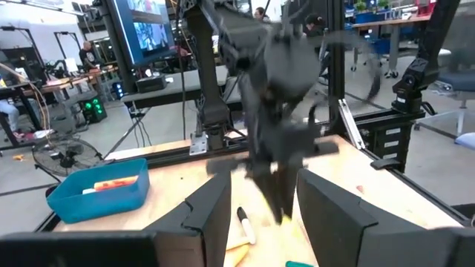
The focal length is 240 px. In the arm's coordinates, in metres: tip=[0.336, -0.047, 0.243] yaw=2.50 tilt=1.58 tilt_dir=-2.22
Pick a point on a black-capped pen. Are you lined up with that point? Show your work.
Black-capped pen: pixel (245, 224)
Where the gripper would land if it went straight down: below the picture
Offset right in the picture ≈ -0.034 m
Offset up in the picture ≈ 0.248 m
Picture right, in the arm's axes = (cos(yaw), sin(yaw)) = (cos(2.50), sin(2.50)) = (-0.801, 0.598)
Picture up, in the arm's axes = (-sin(yaw), cos(yaw)) = (-0.598, -0.801)
Move = offset right · picture right + offset up · picture up = -0.034 · (-0.801, 0.598) + 0.248 · (-0.598, -0.801) = (-0.121, -0.219) m
New position = tip + move = (0.336, -0.047) + (-0.121, -0.219) = (0.215, -0.266) m
Length of the move = √((-0.121)² + (-0.219)²) = 0.250 m
Lined up (within 0.02 m)? 0.250 ≥ 0.02, so no
